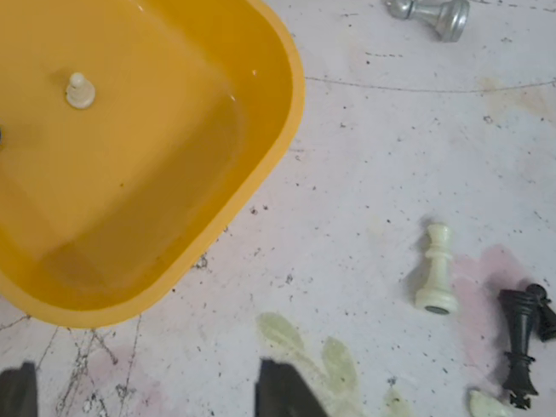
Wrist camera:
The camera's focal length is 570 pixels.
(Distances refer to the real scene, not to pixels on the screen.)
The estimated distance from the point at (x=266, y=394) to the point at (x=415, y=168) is 25 cm.
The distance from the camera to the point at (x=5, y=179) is 28 cm.
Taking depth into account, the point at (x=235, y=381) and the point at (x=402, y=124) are 16 cm apart.
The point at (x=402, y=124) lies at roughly 34 cm from the camera.
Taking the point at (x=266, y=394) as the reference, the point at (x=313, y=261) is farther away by 21 cm.
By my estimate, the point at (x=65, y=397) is 27 cm from the camera.
